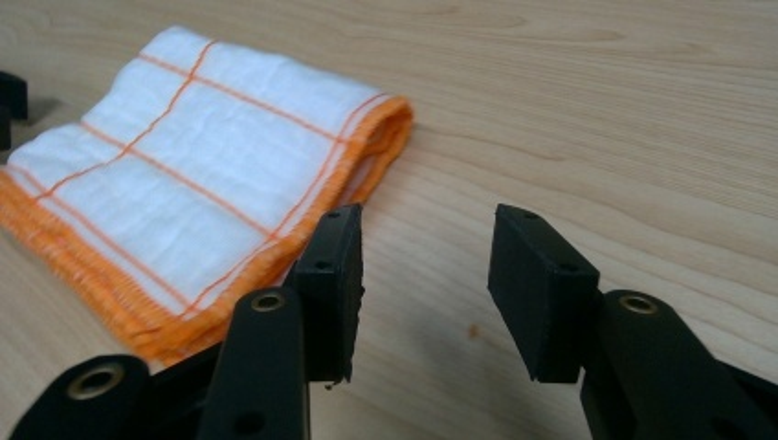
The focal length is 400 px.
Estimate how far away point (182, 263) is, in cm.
13.6
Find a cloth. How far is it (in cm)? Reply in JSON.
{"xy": [169, 197], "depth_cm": 15.2}
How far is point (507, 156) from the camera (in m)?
0.168
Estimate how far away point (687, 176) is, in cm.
14.9
